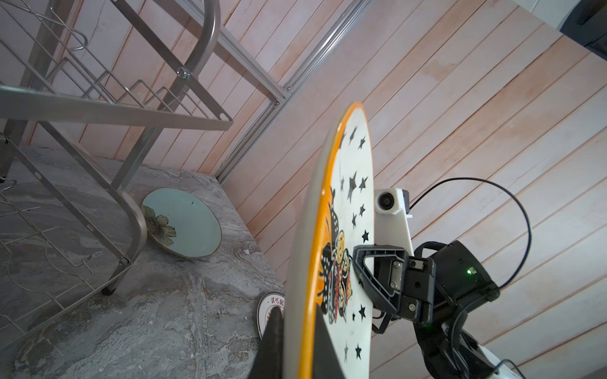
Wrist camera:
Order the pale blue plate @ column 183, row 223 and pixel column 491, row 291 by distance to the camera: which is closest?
Pixel column 491, row 291
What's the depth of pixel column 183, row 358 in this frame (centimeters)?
Approx. 34.1 cm
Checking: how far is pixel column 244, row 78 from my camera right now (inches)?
Approx. 23.6 in
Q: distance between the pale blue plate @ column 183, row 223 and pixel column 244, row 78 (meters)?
Approx. 0.403 m
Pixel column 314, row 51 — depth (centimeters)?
Approx. 65.6 cm
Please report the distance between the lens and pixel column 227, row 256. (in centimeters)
Approx. 56.0 cm
